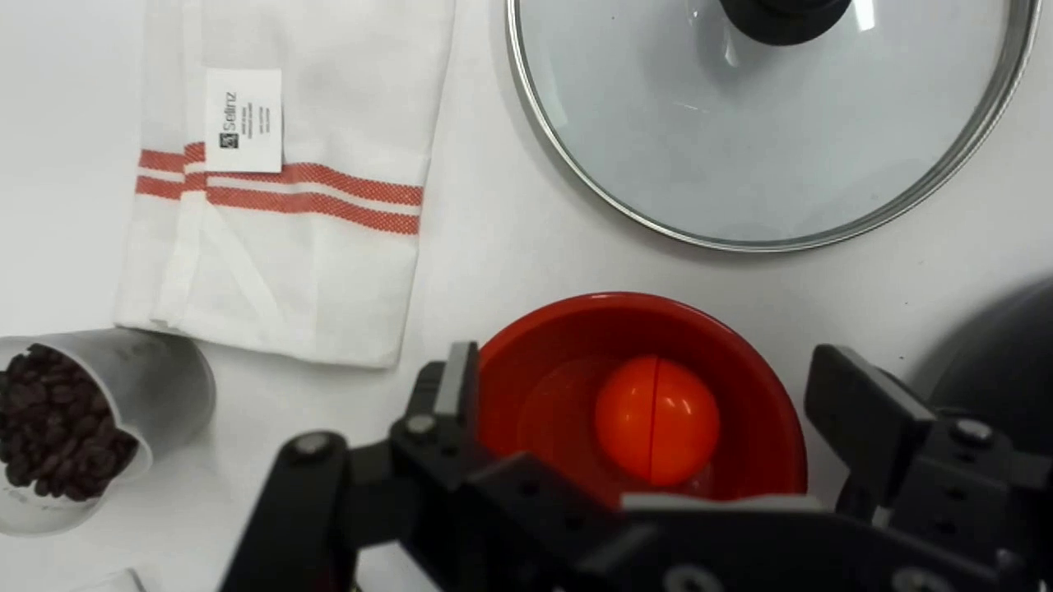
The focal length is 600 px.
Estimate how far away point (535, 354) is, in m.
0.29
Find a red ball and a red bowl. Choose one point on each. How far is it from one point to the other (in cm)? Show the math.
Red ball: pixel (656, 420), depth ≈ 27.0 cm
Red bowl: pixel (549, 358), depth ≈ 30.1 cm
Gap in the image plane ≈ 5.2 cm
Depth gap = 30.1 − 27.0 = 3.1 cm
Distance = √(gap in the image plane² + depth gap²) = √(5.2² + 3.1²) = 6.1 cm
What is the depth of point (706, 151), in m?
0.30
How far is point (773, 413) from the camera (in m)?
0.26
